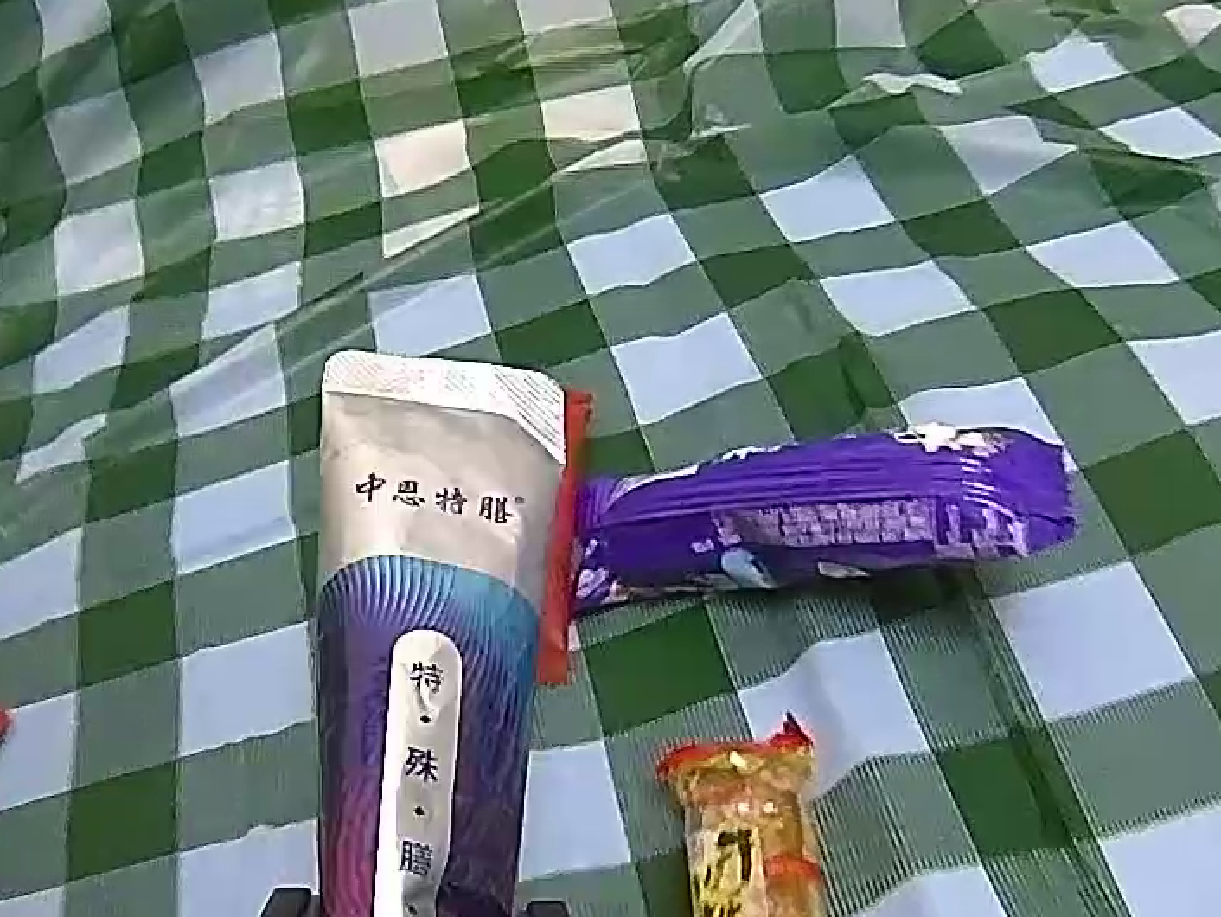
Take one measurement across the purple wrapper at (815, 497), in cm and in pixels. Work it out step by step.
True size ≈ 2.6 cm
Edge pixels: (809, 444), (826, 577)
Size in pixels = √((826 - 809)² + (577 - 444)²) = 134 px
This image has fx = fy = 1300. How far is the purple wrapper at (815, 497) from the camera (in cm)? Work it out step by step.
Distance from the camera = focal length × true size / size in pixels = 1300 × 2.6 / 134 = 25.2 cm
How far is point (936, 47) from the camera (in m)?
0.379
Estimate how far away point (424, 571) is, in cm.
14.0
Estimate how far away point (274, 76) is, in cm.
44.5
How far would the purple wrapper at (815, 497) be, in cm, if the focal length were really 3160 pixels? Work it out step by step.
Distance from the camera = focal length × true size / size in pixels = 3160 × 2.6 / 134 = 61.3 cm
